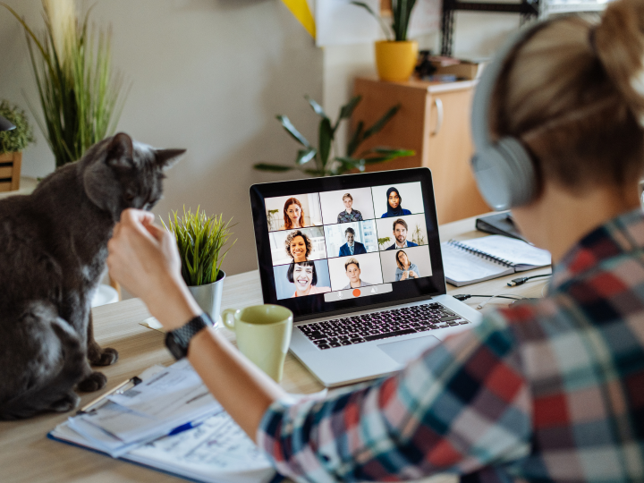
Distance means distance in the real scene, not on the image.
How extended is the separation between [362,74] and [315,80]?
1.00 feet

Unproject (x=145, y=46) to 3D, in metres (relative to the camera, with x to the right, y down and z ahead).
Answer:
(-0.73, -0.80, 2.56)

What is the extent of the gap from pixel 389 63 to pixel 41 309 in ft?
7.92

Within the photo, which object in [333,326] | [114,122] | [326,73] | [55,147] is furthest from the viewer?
[326,73]

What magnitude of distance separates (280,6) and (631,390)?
2638mm

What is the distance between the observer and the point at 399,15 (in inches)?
117

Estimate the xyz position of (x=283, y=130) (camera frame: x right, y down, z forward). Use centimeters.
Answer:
(-19, -55, 310)

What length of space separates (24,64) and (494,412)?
230 centimetres

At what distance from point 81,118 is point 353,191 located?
124cm

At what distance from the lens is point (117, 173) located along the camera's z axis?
1.05 meters

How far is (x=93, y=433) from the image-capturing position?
868 millimetres

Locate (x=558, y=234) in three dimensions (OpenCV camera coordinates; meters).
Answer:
(0.25, -0.01, 0.66)

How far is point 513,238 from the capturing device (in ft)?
5.66

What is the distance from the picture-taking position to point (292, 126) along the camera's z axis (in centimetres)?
307

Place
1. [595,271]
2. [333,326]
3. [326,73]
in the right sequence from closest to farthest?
[595,271] → [333,326] → [326,73]

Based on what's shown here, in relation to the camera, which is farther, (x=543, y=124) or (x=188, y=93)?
(x=188, y=93)

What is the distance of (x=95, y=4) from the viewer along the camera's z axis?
2.39 m

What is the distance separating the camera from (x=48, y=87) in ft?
6.87

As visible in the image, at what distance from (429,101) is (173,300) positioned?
2341 mm

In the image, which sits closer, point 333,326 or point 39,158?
point 333,326

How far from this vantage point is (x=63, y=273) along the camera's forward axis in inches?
39.2

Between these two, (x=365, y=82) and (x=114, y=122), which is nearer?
(x=114, y=122)

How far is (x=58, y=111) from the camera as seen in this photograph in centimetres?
209
